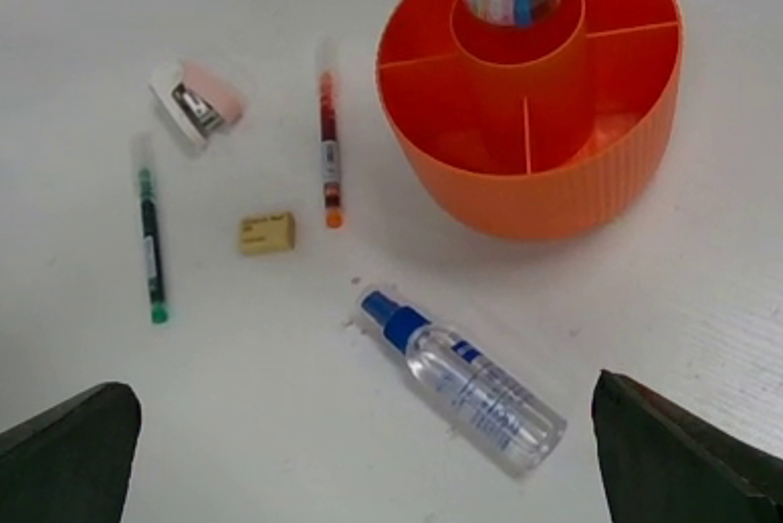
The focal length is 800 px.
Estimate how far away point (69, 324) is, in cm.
51.0
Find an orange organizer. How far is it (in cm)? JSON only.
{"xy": [533, 130], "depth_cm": 38.9}
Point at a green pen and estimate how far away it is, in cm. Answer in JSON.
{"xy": [142, 150], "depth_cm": 54.8}
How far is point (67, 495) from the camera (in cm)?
11.8
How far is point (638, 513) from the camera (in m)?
0.123
